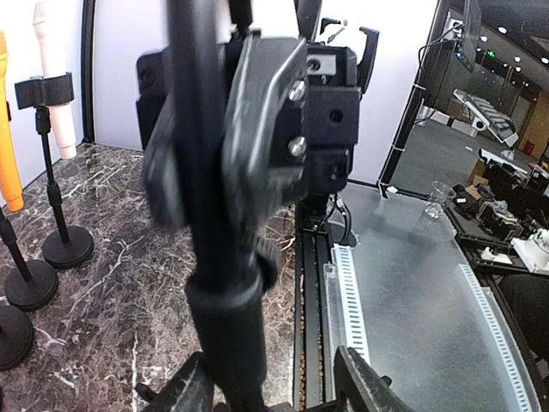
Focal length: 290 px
Can you tell how far pixel column 93, row 221 is from the camera?
approximately 557 millimeters
Pixel column 280, row 134 is how far from the camera?
approximately 106 millimeters
Which has the larger depth value, pixel column 174, row 265 or pixel column 420, row 245?
pixel column 420, row 245
